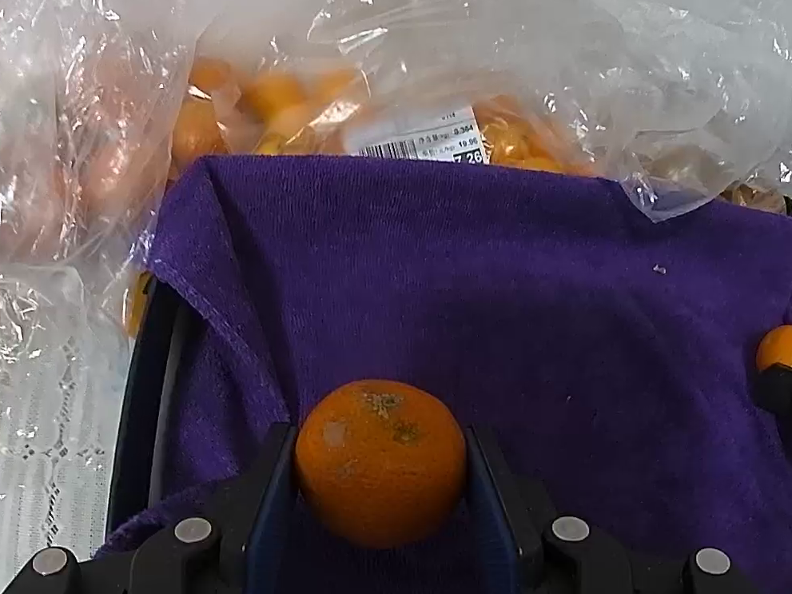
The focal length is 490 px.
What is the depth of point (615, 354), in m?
0.174
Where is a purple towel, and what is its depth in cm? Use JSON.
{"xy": [589, 331], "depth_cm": 17.9}
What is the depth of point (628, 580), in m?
0.061
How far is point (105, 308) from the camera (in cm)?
13.2
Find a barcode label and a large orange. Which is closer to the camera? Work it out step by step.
Barcode label: at (451, 137), depth ≈ 19.3 cm
Large orange: at (380, 457), depth ≈ 9.8 cm
Compare the depths: 9.8 < 19.3
Closer to the camera: large orange
